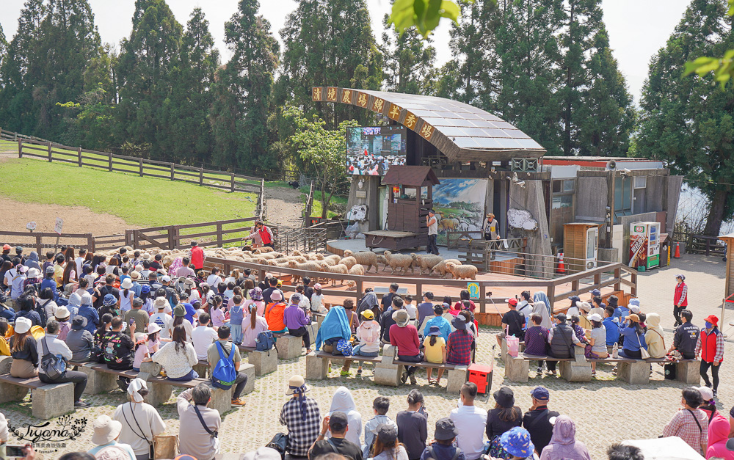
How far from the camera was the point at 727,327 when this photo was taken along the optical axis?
16953 mm

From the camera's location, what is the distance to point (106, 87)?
57.0 metres

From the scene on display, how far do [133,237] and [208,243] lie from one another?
11.6 ft

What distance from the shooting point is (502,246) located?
72.8 feet

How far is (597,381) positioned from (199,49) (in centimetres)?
4602

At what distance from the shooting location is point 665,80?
113ft

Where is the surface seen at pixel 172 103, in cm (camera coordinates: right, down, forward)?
(-1651, -1076, 4900)

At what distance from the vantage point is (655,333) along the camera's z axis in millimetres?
11391

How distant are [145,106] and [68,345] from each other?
43397 mm

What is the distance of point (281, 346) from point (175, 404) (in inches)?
114

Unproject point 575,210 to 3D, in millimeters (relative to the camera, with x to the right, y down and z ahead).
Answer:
(9204, -844, 25578)

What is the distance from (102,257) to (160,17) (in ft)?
136

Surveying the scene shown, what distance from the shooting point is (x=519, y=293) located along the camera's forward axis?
17.8m

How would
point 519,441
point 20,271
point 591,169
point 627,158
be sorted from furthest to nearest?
1. point 627,158
2. point 591,169
3. point 20,271
4. point 519,441

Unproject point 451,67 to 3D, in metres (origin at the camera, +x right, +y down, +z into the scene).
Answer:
(6.46, -12.52, 44.44)

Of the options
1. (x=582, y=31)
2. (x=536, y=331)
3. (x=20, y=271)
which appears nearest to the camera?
(x=536, y=331)

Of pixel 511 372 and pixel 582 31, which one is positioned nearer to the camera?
pixel 511 372

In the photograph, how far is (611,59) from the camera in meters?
40.1

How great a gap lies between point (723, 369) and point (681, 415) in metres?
7.16

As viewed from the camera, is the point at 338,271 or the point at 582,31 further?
the point at 582,31

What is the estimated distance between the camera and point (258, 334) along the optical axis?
36.2 ft

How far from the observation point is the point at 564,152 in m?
41.8

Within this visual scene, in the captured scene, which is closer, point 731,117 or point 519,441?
point 519,441
